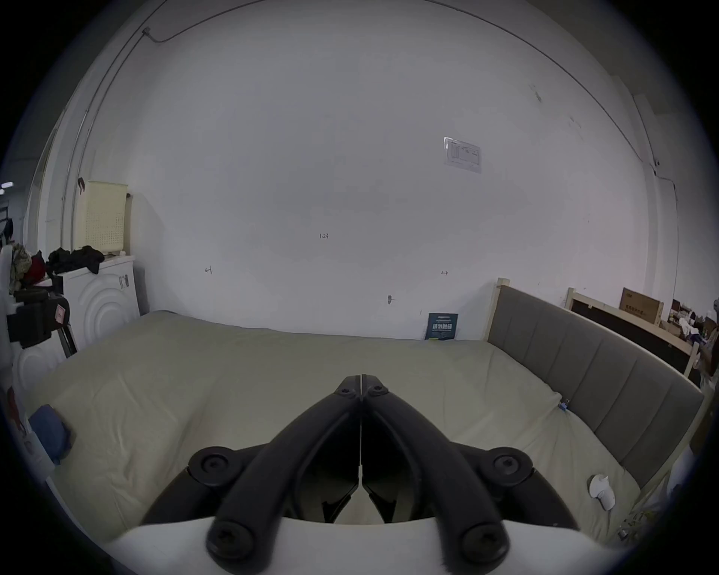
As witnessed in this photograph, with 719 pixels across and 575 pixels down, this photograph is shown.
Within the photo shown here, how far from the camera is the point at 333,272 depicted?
1.00 meters

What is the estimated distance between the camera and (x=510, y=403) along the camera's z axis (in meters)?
0.50

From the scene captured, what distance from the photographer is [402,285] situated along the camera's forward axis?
1027 millimetres

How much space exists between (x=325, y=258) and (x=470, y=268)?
0.74 m

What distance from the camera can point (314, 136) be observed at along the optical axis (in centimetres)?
84.3

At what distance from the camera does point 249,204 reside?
2.972 ft

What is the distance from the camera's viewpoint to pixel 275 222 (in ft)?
3.06

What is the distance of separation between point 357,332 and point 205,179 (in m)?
1.18

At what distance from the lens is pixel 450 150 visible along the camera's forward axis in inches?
34.59

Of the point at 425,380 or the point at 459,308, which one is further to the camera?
the point at 459,308

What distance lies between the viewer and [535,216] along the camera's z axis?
94.1 centimetres

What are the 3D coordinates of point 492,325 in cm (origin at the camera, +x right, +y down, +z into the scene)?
(70.4, 19.9, 97.4)

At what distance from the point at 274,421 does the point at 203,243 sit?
0.98 metres

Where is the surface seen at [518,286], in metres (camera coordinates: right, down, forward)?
(0.943, -0.006, 1.032)

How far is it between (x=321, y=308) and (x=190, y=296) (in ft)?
2.65

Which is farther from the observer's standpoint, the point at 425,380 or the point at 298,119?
the point at 298,119

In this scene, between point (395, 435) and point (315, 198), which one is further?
point (315, 198)

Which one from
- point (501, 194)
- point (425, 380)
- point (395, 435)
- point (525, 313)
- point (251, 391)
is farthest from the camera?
point (501, 194)

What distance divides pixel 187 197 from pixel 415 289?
53.71 inches

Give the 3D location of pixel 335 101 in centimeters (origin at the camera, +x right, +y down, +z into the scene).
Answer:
(-12.1, -94.0, 79.9)

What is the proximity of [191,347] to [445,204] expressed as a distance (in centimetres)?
132.9

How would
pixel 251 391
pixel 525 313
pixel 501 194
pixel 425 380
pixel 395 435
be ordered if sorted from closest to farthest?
pixel 395 435, pixel 251 391, pixel 425 380, pixel 525 313, pixel 501 194

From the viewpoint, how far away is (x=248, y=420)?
0.43 metres
